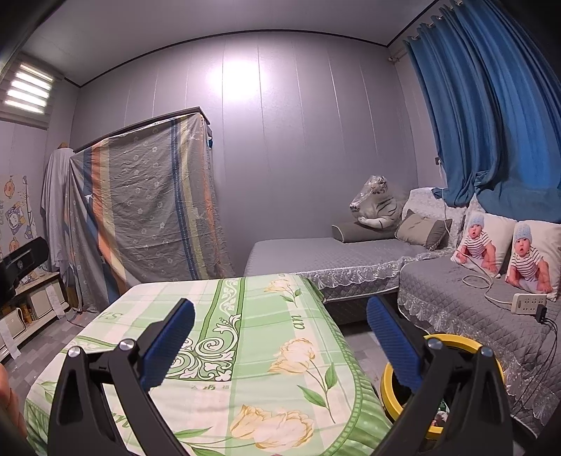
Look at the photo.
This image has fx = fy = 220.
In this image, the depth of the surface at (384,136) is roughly 2.01 meters.
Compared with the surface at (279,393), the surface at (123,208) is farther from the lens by 1.12 meters.
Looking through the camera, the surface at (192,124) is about 1.35 meters away.
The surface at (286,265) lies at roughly 1.30 meters from the camera.
